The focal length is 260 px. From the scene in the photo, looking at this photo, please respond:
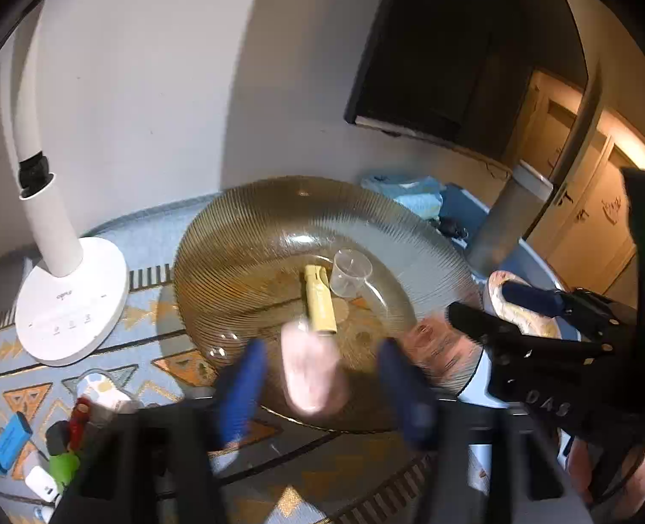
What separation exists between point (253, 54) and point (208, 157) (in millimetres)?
132

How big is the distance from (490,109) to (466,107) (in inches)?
2.82

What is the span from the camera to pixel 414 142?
0.412 m

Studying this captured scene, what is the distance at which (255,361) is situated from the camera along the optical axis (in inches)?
3.58

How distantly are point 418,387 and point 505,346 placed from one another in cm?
6.1

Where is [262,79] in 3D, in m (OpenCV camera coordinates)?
(-0.065, -0.203, 0.234)

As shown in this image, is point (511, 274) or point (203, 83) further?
point (511, 274)

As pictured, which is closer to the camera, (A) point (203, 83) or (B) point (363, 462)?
(B) point (363, 462)

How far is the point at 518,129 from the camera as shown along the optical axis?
35.0cm

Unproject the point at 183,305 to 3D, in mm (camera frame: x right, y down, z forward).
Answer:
(-90, 27, 151)

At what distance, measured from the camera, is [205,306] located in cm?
18.8

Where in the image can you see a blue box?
(11, 443)

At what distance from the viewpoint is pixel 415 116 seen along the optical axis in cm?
23.9

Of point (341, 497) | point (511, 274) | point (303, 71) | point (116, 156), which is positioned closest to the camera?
point (341, 497)

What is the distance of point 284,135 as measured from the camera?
301mm

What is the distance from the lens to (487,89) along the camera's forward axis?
25.0cm

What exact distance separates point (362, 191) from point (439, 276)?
5.27 inches

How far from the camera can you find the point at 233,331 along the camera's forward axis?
205 mm
